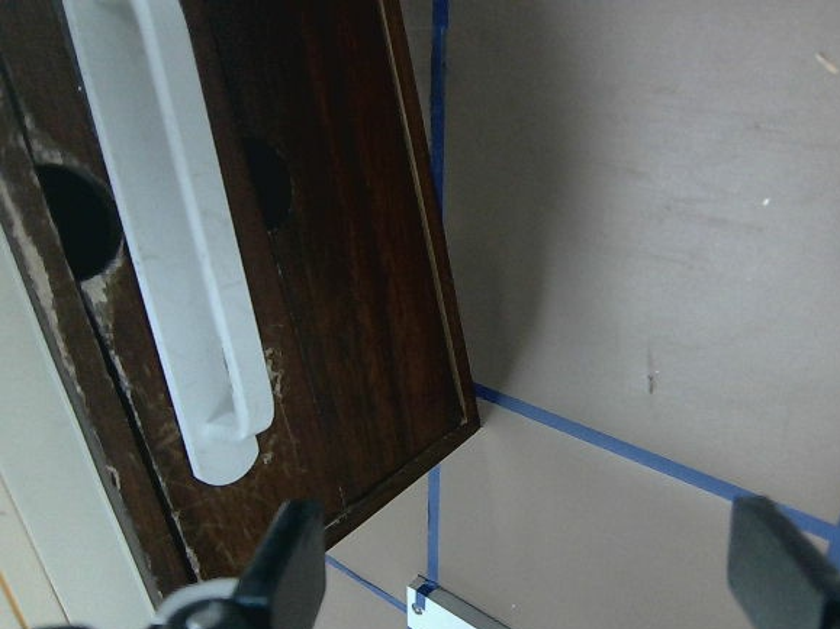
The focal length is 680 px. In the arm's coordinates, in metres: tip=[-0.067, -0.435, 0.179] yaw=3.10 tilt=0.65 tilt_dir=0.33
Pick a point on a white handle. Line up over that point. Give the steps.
White handle: pixel (134, 50)
Spot straight below the gripper: (754, 287)
Gap right in the picture ~ -0.165 m
Gap up in the picture ~ 0.100 m
Picture right, in the arm's axes = (cos(yaw), sin(yaw)) = (cos(3.10), sin(3.10)) = (-0.999, 0.042)
Picture up, in the arm's axes = (-sin(yaw), cos(yaw)) = (-0.042, -0.999)
Move = gap right * picture right + gap up * picture up = -0.165 * (-0.999, 0.042) + 0.100 * (-0.042, -0.999) = (0.161, -0.107) m
Goal = tip + move = (-0.067, -0.435) + (0.161, -0.107) = (0.094, -0.542) m
Length of the move = sqrt(0.161**2 + (-0.107)**2) = 0.193 m
Lined up to begin with (within 0.02 m)? 0.193 >= 0.02, so no
